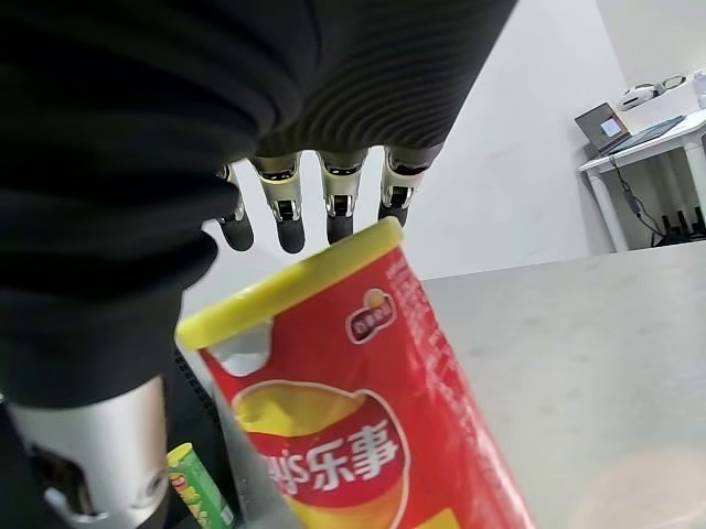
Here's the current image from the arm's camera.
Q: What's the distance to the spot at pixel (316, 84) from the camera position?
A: 2.5 in
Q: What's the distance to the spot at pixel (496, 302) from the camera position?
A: 22.2 in
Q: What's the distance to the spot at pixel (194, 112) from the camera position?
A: 1.9 in
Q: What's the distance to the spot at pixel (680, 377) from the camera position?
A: 11.0 in
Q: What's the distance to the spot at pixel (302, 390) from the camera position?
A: 3.6 in
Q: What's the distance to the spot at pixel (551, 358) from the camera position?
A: 14.8 in
